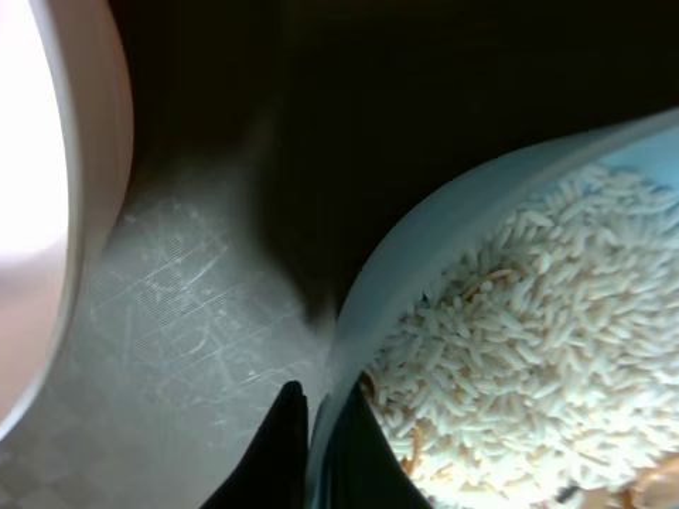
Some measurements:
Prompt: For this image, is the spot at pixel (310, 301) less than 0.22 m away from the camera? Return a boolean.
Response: True

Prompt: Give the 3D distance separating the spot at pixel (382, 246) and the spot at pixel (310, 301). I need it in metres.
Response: 0.02 m.

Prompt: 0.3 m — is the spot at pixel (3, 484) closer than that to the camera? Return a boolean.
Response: True

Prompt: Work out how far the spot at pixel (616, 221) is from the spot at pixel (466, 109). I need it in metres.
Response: 0.04 m.

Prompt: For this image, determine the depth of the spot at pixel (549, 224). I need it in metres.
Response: 0.10 m.

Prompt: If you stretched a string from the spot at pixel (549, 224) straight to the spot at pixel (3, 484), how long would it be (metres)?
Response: 0.17 m.

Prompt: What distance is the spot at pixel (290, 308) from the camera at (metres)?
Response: 0.11 m.

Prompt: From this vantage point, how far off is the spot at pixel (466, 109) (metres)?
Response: 0.09 m.

